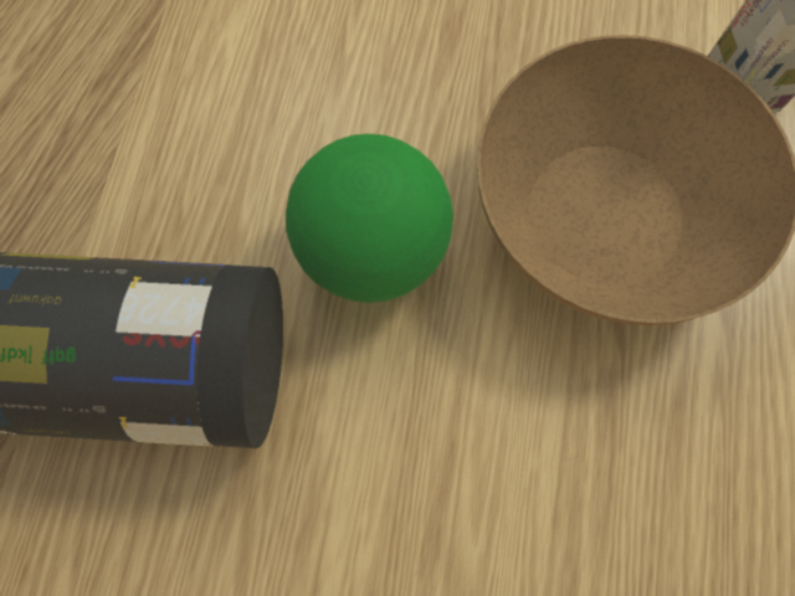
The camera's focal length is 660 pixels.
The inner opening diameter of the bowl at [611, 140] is 12.3 cm.
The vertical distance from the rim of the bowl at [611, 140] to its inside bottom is 4.2 cm.
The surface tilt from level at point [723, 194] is 49°.
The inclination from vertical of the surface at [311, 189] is 53°.
